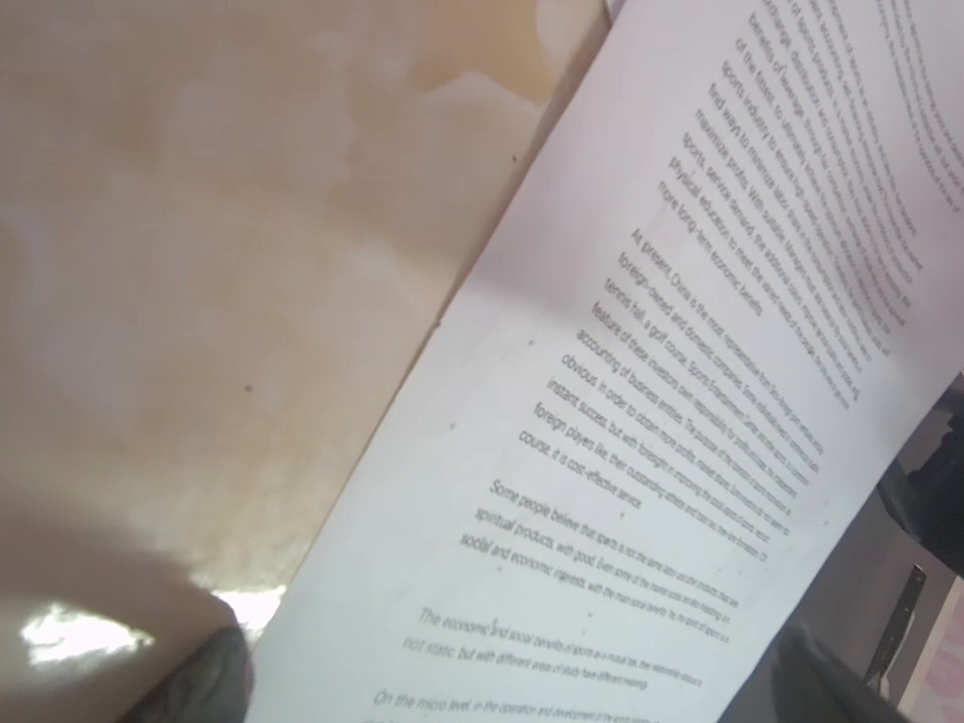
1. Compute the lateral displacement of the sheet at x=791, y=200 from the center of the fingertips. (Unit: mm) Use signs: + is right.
87
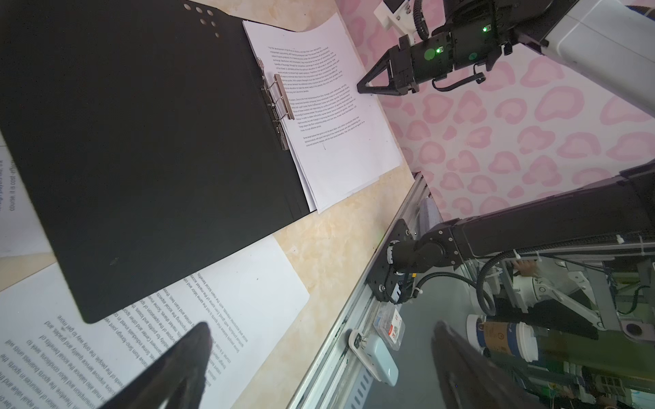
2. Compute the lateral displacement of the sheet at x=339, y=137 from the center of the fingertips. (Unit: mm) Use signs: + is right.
47
